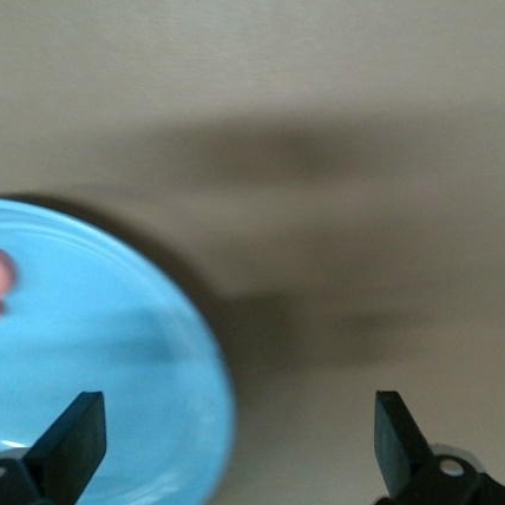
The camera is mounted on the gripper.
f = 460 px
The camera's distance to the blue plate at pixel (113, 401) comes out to 9 inches.
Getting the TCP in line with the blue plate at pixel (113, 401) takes 3 inches to the left and 1 inch down.
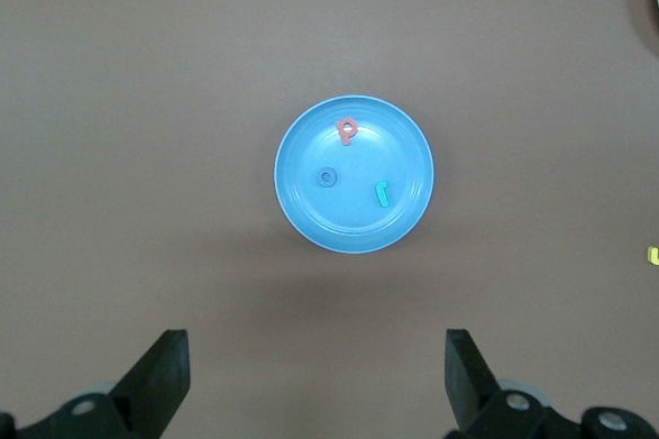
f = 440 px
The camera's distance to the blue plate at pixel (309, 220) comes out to 22 inches.
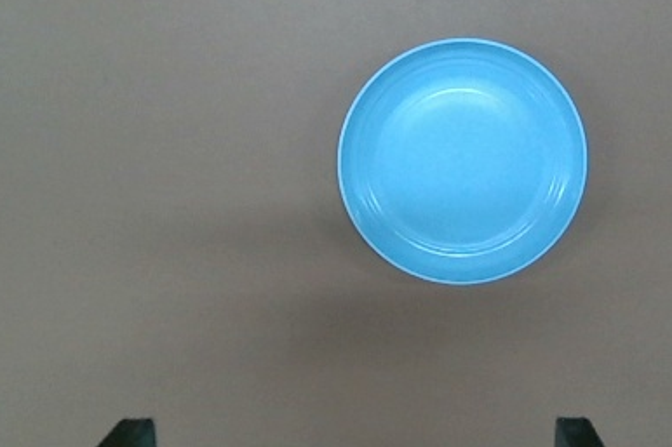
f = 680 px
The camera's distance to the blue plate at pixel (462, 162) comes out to 22 inches.
